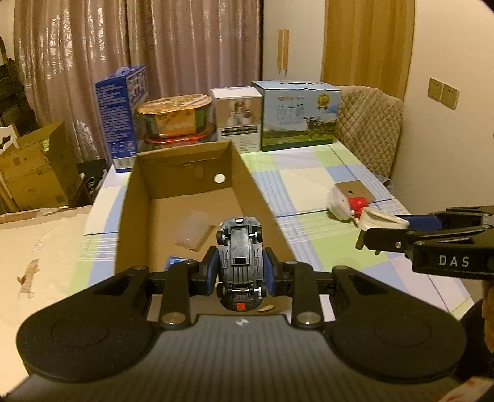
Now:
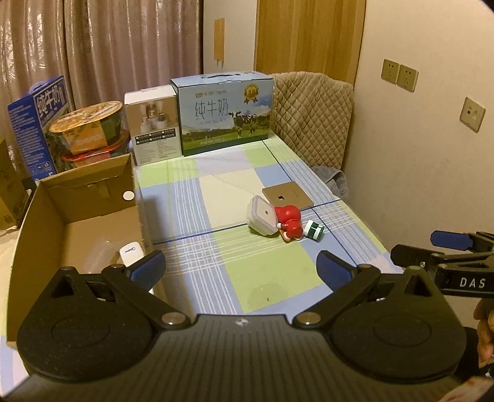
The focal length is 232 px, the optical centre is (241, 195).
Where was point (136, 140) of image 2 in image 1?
[222, 132]
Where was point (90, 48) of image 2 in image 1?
[153, 45]
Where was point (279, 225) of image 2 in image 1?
[353, 212]
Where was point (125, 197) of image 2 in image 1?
[216, 179]
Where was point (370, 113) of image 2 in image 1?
[416, 127]
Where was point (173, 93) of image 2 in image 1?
[258, 94]
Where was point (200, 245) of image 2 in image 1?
[288, 224]
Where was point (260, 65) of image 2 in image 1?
[326, 77]
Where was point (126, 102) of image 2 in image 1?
[216, 96]
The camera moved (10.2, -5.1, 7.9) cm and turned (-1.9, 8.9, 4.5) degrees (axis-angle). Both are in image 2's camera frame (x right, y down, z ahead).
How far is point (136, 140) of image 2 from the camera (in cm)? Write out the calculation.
In image 1: (222, 132)
Lens distortion: too large to triangulate
Depth ≈ 54.2 cm
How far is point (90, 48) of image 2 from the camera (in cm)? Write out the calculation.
In image 1: (153, 45)
Lens distortion: too large to triangulate
Depth ≈ 95.1 cm
